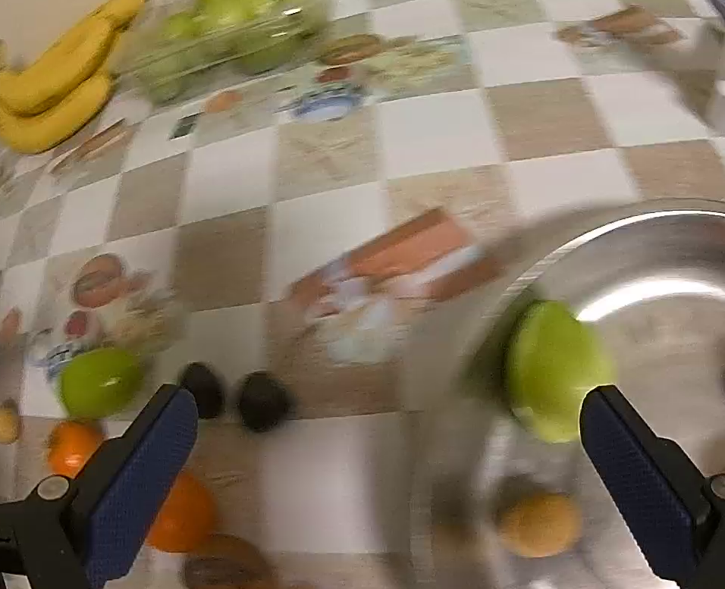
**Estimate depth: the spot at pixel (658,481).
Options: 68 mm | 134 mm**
68 mm

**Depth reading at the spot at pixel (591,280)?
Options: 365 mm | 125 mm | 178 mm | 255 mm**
178 mm

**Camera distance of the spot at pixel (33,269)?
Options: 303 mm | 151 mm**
303 mm

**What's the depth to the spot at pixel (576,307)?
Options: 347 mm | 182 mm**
182 mm

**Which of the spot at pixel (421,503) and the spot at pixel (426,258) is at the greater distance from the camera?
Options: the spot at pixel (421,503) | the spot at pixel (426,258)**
the spot at pixel (426,258)

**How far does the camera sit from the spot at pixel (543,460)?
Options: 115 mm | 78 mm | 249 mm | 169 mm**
169 mm

